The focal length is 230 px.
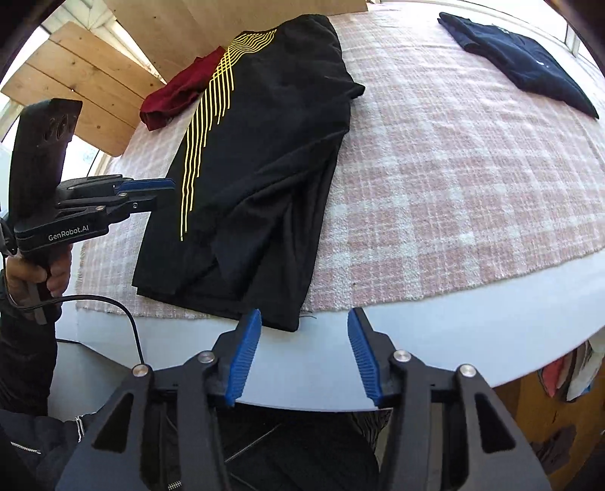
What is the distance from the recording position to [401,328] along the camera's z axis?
13.0 centimetres

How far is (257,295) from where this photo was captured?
0.164 meters

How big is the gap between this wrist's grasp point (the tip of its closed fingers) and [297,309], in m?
0.021

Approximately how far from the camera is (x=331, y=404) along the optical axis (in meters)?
0.129

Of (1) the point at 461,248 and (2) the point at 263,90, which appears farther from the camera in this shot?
(2) the point at 263,90

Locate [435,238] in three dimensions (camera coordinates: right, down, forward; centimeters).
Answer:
(8.8, -1.0, 13.6)

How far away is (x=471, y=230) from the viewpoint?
128 mm

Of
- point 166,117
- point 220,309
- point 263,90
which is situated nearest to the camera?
point 220,309

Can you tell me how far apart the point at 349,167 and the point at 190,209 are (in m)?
0.155

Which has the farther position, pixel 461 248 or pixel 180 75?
pixel 180 75

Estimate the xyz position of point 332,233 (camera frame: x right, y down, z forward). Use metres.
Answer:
(0.021, -0.013, 0.161)

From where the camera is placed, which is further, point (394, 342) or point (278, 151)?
point (278, 151)

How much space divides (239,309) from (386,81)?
0.262 m

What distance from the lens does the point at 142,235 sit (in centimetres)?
23.4

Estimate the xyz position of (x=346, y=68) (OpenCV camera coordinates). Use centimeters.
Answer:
(5.3, -22.0, 20.9)

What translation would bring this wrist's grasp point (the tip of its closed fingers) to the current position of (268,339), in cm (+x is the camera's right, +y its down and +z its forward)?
(-2.5, 2.4, 2.7)

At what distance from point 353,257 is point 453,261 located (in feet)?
0.223

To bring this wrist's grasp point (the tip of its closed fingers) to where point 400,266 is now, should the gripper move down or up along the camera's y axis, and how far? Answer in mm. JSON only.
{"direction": "up", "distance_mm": 28}

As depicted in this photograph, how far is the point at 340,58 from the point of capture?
20.1 cm

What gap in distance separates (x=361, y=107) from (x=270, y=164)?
0.344ft

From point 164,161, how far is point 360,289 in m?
0.296

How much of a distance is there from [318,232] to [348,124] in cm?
10.0

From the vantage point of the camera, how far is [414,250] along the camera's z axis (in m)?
0.139

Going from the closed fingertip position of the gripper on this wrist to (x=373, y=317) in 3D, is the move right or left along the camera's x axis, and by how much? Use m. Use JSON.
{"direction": "right", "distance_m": 0.044}

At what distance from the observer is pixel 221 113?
0.792ft

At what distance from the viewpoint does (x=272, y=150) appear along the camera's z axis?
191mm

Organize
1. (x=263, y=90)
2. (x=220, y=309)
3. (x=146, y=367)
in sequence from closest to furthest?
(x=146, y=367) < (x=220, y=309) < (x=263, y=90)
